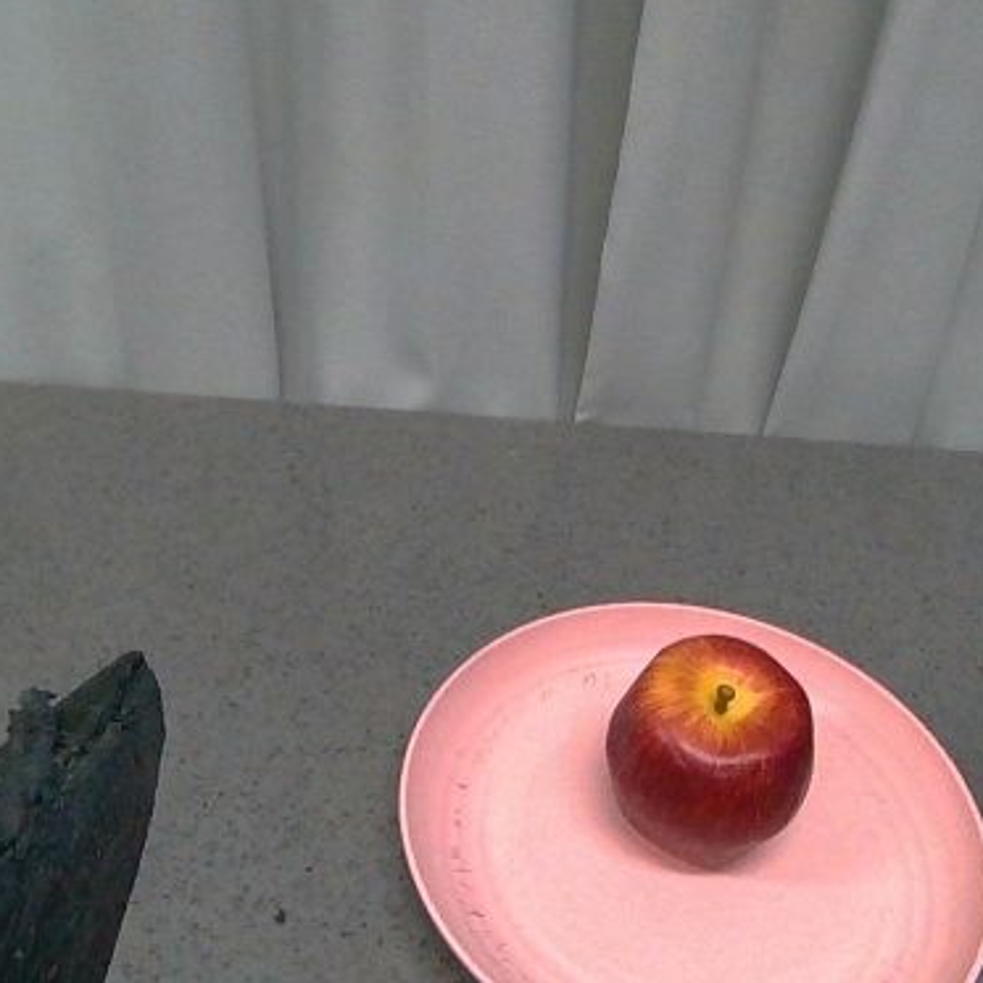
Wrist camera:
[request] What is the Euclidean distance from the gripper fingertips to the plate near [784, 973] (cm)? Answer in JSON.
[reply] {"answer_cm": 33.1}
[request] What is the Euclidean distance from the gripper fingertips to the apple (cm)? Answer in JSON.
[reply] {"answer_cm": 29.9}
